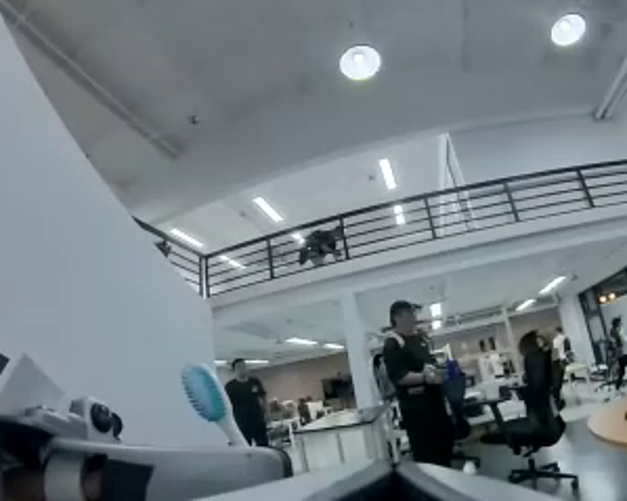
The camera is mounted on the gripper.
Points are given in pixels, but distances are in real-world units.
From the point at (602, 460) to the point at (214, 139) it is 7.62 m.
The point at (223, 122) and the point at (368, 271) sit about 4.01 m from each other.
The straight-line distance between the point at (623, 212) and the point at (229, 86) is 6.61 m.
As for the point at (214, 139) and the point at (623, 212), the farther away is the point at (214, 139).
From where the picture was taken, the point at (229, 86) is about 5.37 m away.
